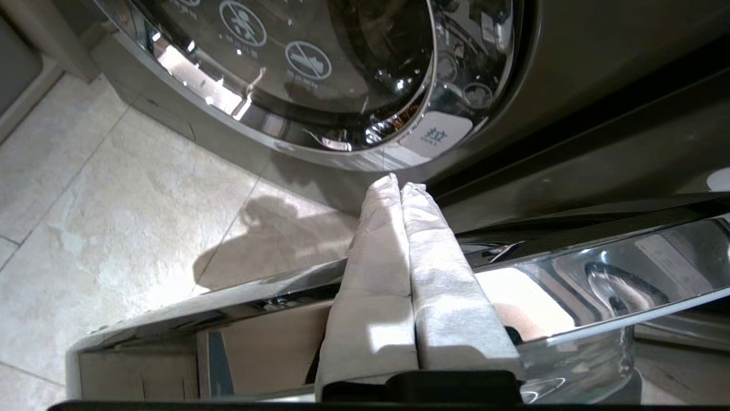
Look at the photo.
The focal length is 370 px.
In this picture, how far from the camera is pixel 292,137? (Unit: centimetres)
55.5 cm
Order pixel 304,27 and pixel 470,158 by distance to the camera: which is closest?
pixel 304,27
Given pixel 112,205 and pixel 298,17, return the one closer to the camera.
pixel 298,17
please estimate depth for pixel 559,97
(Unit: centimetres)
33.9 cm
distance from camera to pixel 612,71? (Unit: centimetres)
29.6 cm
